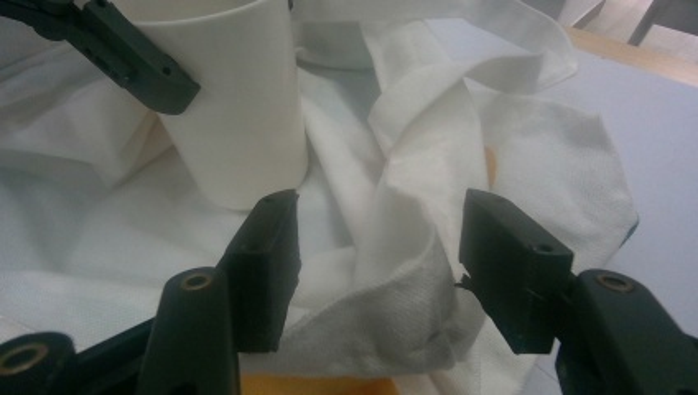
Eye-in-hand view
Prompt: Is the cup at (237, 106) more remote from the camera than point (218, 198)?
Response: no

Prompt: What's farther from the viewpoint: point (568, 364) or point (614, 237)?
Response: point (614, 237)

Prompt: Compare the depth of point (125, 60) and point (532, 175); which is closer to the camera?
Response: point (125, 60)

Prompt: How far is point (94, 203) from the cup at (237, 106)? Answer in cm.
Response: 11.6

Prompt: Can you tell how far point (94, 203) is from the camera? Answer in cm.
Response: 19.7

Prompt: Kindly provide the distance between point (532, 175) and point (125, 60). Answer in cm.
Response: 16.3

Prompt: Measure point (614, 237) to point (176, 107), straight line. Answer in cm.
Response: 18.3

Prompt: Estimate how far from the lens point (176, 107) is. Answer in cm.
Response: 13.2

